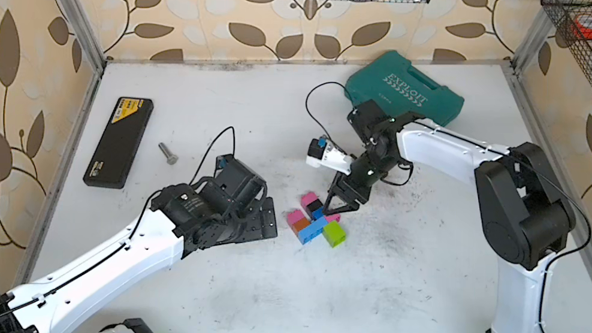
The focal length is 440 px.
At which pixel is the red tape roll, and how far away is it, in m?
(587, 25), 0.816 m
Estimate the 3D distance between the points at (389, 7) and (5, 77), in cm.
87.8
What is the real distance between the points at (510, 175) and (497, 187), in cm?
6.2
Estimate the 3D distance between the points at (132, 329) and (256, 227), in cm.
23.6
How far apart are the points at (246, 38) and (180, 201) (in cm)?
71.3
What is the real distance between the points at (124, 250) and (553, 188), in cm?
51.8
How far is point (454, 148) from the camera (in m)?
0.615
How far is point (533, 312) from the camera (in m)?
0.596
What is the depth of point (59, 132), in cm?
108.9
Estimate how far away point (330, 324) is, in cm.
81.5
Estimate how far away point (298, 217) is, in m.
0.923
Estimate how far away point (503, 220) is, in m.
0.529
